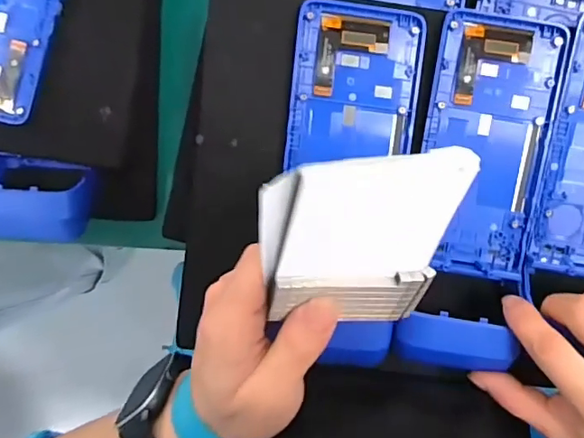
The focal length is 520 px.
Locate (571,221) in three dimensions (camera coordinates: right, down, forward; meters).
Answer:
(0.189, 0.002, 0.324)

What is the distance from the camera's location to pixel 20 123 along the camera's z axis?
16.04 inches

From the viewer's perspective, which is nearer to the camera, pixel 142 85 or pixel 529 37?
pixel 529 37

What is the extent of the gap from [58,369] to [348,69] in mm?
1409

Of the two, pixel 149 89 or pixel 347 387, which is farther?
pixel 149 89

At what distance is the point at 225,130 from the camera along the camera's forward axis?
1.162 ft

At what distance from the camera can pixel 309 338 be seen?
0.259 metres

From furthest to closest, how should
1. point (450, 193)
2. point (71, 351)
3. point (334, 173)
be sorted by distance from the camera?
point (71, 351)
point (450, 193)
point (334, 173)

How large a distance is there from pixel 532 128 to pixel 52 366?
1.456 meters

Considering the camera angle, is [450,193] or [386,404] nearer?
[450,193]

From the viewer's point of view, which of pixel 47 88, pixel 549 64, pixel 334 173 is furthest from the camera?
pixel 47 88

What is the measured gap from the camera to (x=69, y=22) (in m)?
0.403

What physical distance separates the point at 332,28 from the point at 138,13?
6.56 inches

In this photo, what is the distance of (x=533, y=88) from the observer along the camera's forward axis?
12.38 inches

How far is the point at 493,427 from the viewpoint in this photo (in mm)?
321

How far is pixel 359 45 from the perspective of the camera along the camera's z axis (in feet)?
1.066

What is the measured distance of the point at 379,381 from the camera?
333 mm

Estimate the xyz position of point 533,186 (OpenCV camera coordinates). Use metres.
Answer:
(0.162, -0.022, 0.325)

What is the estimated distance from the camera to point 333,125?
0.336m

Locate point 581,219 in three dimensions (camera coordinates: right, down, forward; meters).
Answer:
(0.195, 0.000, 0.323)

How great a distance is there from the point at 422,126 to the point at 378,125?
2.9cm

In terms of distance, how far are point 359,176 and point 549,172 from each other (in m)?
0.184

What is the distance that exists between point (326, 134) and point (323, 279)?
0.400 feet
